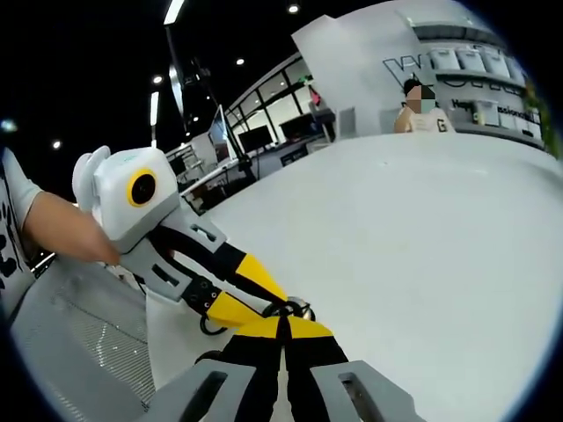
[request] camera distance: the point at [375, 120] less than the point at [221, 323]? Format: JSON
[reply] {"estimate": false}
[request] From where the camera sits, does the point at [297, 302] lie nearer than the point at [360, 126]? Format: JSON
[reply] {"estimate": true}
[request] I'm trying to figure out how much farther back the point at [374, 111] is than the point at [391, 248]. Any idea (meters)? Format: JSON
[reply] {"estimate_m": 1.442}
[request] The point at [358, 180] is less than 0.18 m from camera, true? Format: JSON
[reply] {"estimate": false}
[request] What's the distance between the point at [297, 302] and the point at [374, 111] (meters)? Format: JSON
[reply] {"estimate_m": 2.199}
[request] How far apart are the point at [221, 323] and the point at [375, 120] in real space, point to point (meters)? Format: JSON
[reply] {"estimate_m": 2.228}
